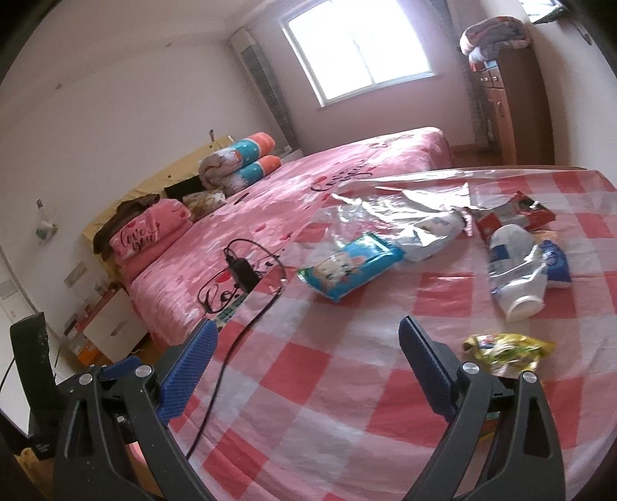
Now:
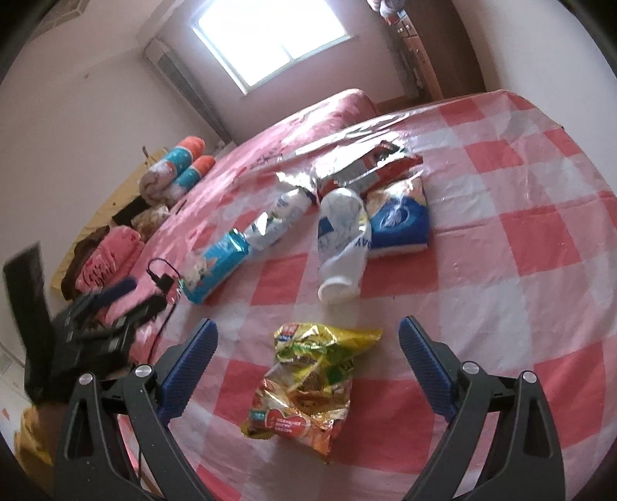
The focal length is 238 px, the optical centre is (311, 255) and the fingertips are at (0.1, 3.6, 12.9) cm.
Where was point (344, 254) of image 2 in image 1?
[534, 278]
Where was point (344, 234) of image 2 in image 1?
[521, 263]
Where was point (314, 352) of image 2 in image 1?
[532, 353]
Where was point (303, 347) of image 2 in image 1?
[526, 349]
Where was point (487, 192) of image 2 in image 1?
[595, 253]
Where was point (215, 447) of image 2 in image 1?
[367, 471]
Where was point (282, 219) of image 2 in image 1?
[441, 236]
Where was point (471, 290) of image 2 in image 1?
[594, 320]
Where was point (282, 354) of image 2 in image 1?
[500, 357]
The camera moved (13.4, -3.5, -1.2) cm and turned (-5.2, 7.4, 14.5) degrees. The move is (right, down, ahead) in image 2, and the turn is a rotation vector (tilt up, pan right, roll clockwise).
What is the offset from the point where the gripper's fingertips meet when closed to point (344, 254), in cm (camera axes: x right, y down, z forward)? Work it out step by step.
Match in image 1: (534, 278)
Lens distortion: too large to triangulate
Depth ≈ 15.5 cm
Right of the camera = (x - centre x) · depth / focal length = (344 - 311) · 15.5 / 238 = 2.1 cm
Down from the camera = (y - centre y) · depth / focal length = (254 - 255) · 15.5 / 238 = -0.1 cm
Offset = (right, down, depth) - fingertips = (2.1, -0.1, 15.5) - (0.1, 3.6, 12.9) = (2.0, -3.7, 2.6) cm
Between the fingers? no
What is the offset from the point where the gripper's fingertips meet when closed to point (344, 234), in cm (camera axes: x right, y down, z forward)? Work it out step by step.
Match in image 1: (521, 263)
Lens distortion: too large to triangulate
Depth ≈ 17.9 cm
Right of the camera = (x - centre x) · depth / focal length = (344 - 311) · 17.9 / 238 = 2.5 cm
Down from the camera = (y - centre y) · depth / focal length = (234 - 255) · 17.9 / 238 = -1.6 cm
Offset = (right, down, depth) - fingertips = (2.5, -1.6, 17.9) - (0.1, 3.6, 12.9) = (2.4, -5.2, 5.0) cm
Between the fingers? no
